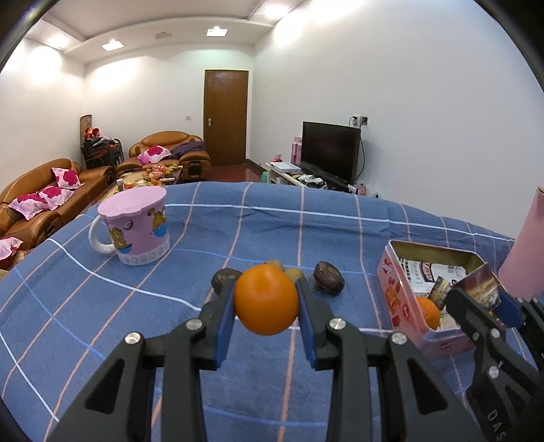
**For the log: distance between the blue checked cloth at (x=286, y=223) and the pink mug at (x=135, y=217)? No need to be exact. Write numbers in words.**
twenty-one centimetres

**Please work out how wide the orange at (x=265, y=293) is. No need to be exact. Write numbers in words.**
three centimetres

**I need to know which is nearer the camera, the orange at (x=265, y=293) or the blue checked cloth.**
the orange

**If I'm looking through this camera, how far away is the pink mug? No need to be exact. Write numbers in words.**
twenty-one centimetres

